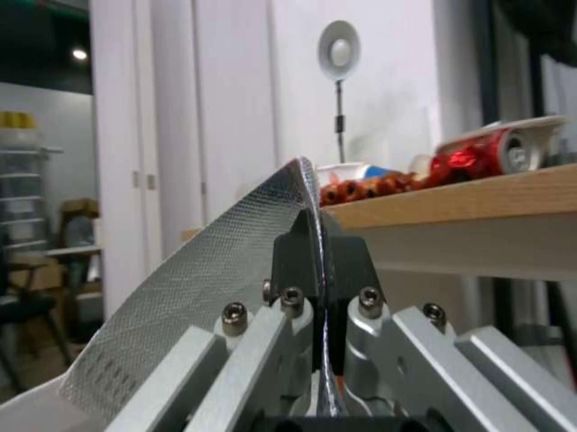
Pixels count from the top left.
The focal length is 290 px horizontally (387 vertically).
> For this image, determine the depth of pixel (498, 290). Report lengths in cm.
90 centimetres
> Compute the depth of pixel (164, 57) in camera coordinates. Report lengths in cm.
131 centimetres
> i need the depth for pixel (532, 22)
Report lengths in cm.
97 centimetres
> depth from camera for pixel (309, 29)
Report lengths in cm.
135 centimetres
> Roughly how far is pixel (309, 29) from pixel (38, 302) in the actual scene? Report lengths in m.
2.50 metres
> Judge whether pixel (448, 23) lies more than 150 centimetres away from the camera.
no
